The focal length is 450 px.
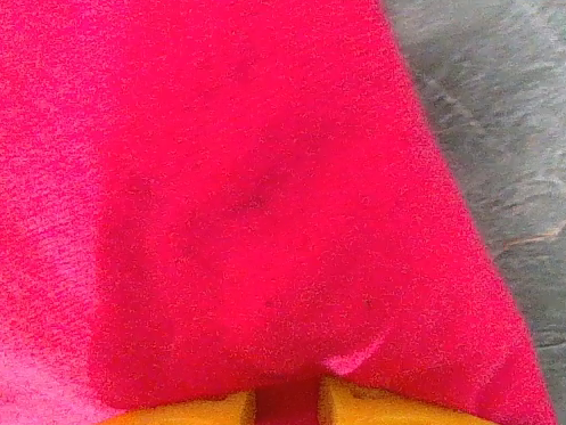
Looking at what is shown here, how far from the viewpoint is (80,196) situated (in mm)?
81

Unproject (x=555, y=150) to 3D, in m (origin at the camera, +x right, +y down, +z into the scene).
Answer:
(0.044, -0.010, 0.071)

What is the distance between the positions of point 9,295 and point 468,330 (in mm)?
86

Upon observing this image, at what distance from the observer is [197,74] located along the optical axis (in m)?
0.07

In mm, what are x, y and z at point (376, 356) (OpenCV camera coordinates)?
(16, 25, 77)

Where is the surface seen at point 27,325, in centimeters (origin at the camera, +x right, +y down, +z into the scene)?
(-5.0, 2.2, 8.7)

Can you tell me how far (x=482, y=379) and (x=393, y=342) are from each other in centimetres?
1.6

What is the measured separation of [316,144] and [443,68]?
0.02 metres

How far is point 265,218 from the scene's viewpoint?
0.258 ft

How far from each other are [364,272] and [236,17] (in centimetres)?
4.7

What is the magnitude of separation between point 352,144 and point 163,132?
3.3cm

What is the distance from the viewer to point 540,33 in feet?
0.22

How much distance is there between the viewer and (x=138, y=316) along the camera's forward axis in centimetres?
8.4

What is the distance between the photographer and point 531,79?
7.0cm

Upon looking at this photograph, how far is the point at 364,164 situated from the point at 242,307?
0.03 m

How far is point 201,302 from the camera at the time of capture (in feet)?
0.27

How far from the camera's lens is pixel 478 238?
7.7cm

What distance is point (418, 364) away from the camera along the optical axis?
75 mm
